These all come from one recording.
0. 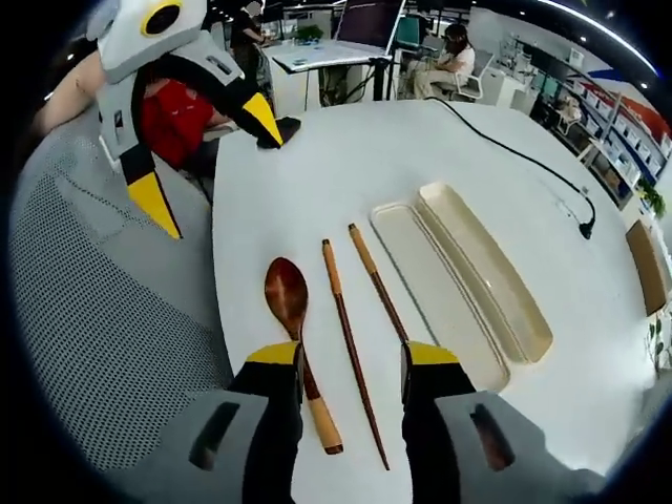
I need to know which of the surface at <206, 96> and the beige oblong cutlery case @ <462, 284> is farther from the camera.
the beige oblong cutlery case @ <462, 284>
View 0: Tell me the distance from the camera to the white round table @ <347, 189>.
about 28.4 centimeters
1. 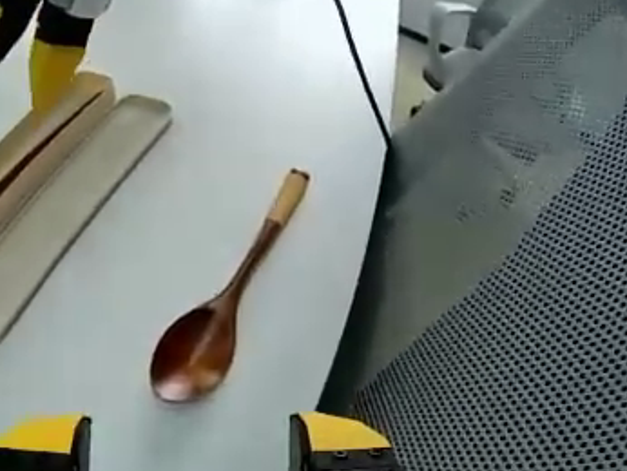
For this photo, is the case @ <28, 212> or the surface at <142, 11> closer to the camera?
the case @ <28, 212>
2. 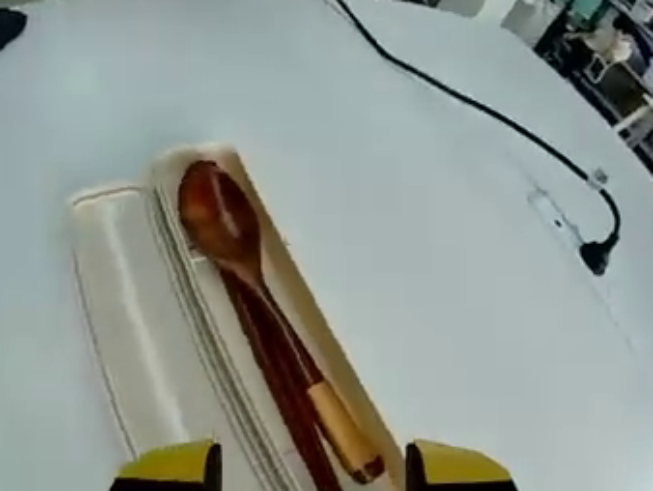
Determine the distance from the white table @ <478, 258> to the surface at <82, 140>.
about 29.4 centimeters
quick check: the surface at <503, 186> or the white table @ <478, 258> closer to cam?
the white table @ <478, 258>
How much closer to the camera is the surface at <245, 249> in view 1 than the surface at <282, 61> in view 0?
17.6 centimeters
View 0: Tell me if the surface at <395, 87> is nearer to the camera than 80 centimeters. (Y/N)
N
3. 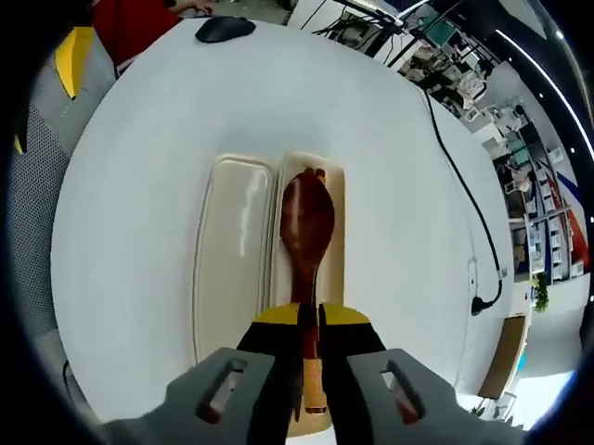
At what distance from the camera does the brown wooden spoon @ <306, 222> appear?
about 13.1 centimeters
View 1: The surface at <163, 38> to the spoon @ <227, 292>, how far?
about 31.8 centimeters
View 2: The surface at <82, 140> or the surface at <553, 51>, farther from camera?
the surface at <553, 51>
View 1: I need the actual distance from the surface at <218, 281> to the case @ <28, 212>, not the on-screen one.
about 15.1 centimeters
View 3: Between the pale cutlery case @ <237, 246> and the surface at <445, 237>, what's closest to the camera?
the pale cutlery case @ <237, 246>
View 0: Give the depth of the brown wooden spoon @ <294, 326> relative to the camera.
about 17.9 centimeters
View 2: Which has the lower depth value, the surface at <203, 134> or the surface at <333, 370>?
the surface at <333, 370>
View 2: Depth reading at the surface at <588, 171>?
about 50.2 centimeters
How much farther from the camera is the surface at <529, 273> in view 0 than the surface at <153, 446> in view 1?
4.2 centimeters
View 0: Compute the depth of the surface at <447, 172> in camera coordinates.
about 31.2 centimeters
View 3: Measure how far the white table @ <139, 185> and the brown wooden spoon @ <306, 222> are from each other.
about 13.9 centimeters
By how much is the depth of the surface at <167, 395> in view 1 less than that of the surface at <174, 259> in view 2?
3.0 centimeters
